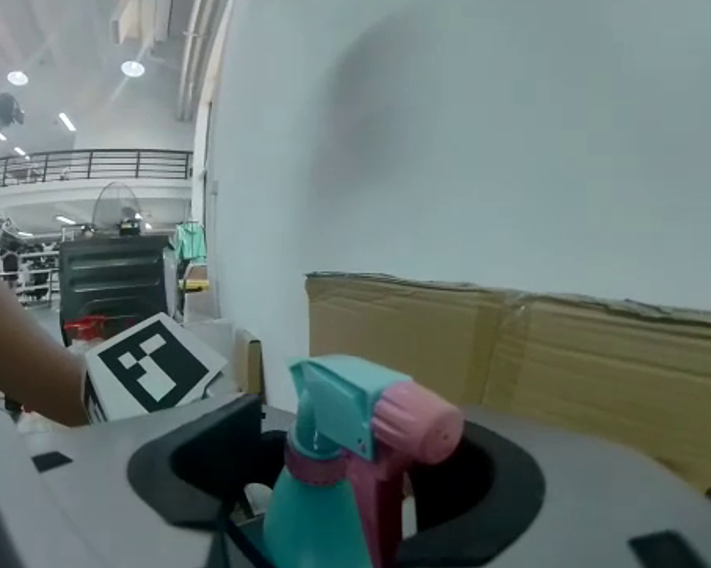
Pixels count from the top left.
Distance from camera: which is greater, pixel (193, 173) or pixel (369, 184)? It's pixel (193, 173).
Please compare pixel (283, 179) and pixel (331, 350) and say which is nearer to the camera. Pixel (331, 350) is the nearer one.
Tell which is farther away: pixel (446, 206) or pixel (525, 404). Pixel (446, 206) is the more distant one.
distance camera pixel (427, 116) That's 8.0 inches.
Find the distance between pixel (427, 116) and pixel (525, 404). Approximately 10.3 inches.
